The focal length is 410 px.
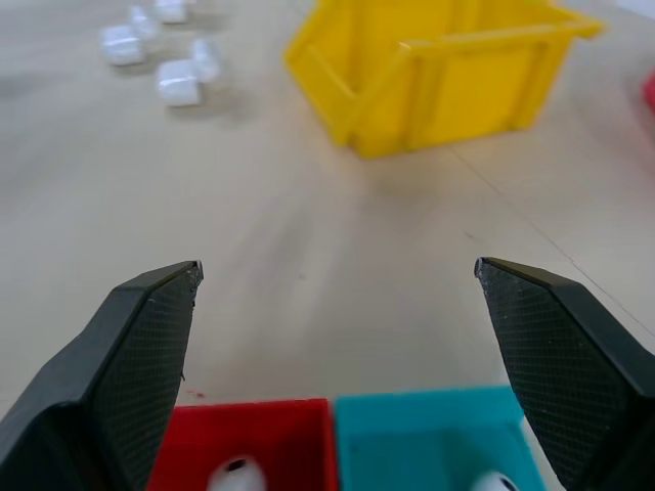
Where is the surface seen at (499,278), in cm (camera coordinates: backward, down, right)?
(-9.2, 0.8, 4.1)

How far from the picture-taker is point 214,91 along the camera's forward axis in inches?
13.38

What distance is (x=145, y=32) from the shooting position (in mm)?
399

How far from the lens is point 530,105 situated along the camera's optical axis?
0.946ft

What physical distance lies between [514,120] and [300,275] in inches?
8.01

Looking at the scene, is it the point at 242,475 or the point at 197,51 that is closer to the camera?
the point at 242,475

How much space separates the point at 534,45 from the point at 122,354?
29.2 cm

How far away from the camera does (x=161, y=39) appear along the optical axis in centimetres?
40.3

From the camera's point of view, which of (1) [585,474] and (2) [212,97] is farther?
(2) [212,97]

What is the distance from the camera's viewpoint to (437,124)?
0.884 ft

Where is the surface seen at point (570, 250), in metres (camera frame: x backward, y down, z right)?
(-0.240, 0.003, 0.149)

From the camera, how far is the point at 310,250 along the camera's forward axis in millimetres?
230

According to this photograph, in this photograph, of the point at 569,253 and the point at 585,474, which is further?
the point at 569,253

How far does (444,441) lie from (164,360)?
115 mm

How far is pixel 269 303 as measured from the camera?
204 millimetres

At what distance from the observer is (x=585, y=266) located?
0.231 meters

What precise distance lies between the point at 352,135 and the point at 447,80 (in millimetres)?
67
